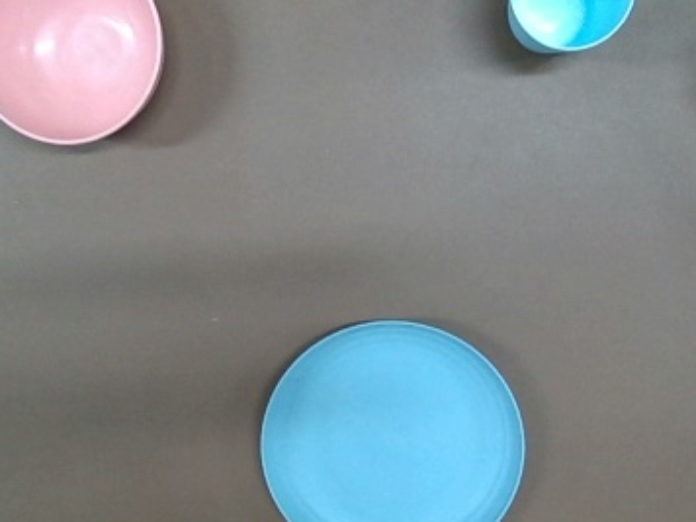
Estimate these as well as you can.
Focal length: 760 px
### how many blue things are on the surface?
two blue things

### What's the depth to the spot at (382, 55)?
About 56.0 cm

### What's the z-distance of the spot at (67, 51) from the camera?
About 56.4 cm

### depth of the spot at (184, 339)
About 59.5 cm

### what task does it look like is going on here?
it looks like dishes are being arranged or picked up, though nothing is being held right now.

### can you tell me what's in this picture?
a pink bowl, a blue cup and a round blue plate are spread out on a plain grayish-brown surface.

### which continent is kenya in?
kenya is in africa.

